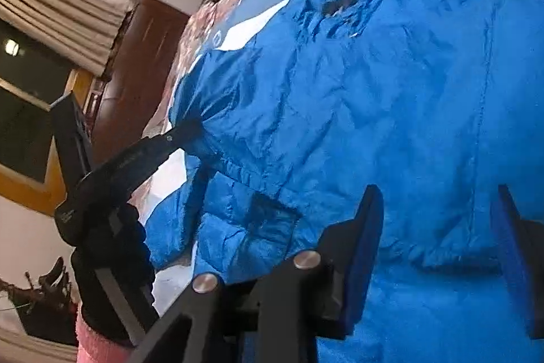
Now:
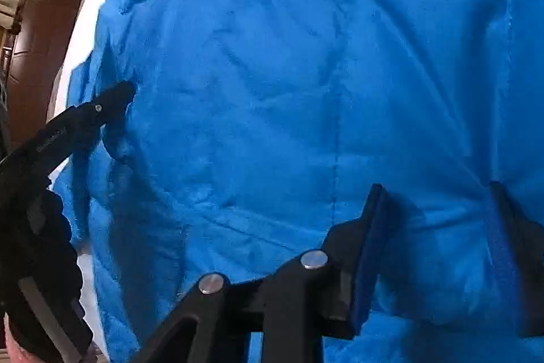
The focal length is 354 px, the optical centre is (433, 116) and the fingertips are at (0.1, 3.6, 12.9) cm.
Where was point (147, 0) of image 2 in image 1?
[274, 73]
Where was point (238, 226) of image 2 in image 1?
[337, 207]
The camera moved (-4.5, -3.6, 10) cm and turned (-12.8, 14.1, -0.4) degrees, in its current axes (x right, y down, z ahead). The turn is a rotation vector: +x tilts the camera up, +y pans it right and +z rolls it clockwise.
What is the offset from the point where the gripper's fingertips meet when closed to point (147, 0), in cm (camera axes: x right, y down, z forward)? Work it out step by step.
Same point in image 1: (274, 73)
Lens distortion: too large to triangulate
Depth: about 19.5 cm
Right of the camera: about -22.2 cm
Down from the camera: about -9.0 cm
Offset = (right, down, depth) - fingertips = (-22.2, -9.0, 19.5) - (0.1, 3.6, 12.9) = (-22.3, -12.6, 6.6) cm
Between the fingers? no
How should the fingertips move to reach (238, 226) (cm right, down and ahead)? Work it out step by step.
Same point in image 1: (337, 207)
Lens distortion: too large to triangulate
Depth: about 14.1 cm
Right of the camera: about -9.1 cm
Down from the camera: about 5.1 cm
Offset = (right, down, depth) - fingertips = (-9.1, 5.1, 14.1) - (0.1, 3.6, 12.9) = (-9.2, 1.5, 1.2) cm
Between the fingers? no
